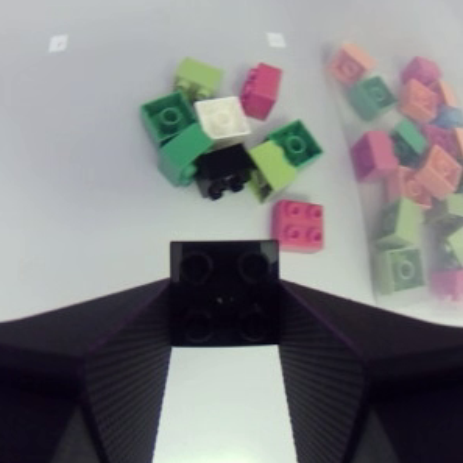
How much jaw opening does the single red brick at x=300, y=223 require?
Something like 0.036 m.
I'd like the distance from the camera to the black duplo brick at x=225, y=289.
It's about 0.096 m away.
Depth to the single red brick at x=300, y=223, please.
About 0.231 m.
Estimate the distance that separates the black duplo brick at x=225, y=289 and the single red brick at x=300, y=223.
Around 0.144 m, point to point.
